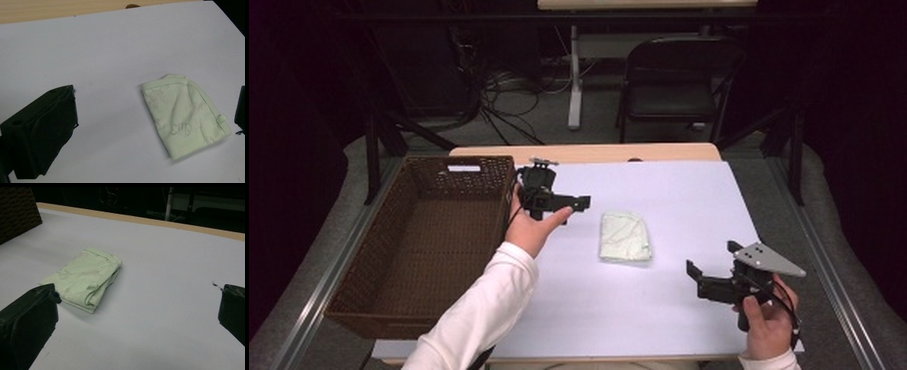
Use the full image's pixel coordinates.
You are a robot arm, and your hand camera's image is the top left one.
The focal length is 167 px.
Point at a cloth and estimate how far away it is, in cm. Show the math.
Location: (183, 114)
Endpoints: (167, 75), (202, 148)
Size in pixels = √((202 − 167)² + (148 − 75)²) = 81 px
Physical size ≈ 13.0 cm
Distance = focal length × physical size / size in pixels = 167 × 13.0 / 81 = 26.8 cm
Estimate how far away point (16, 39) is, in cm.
25.0
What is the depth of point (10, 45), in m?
0.24
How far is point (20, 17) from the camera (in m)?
0.28
